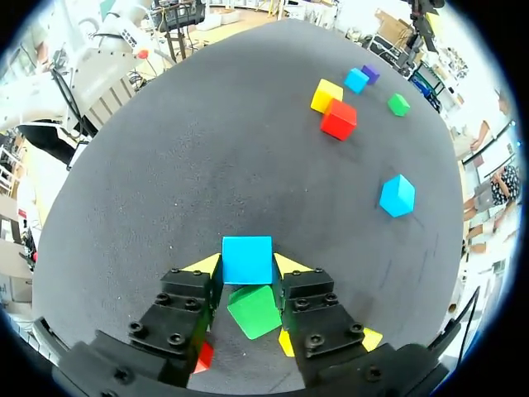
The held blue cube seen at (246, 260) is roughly 1.2 inches across.
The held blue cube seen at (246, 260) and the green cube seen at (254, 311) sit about 1.3 inches from each other.
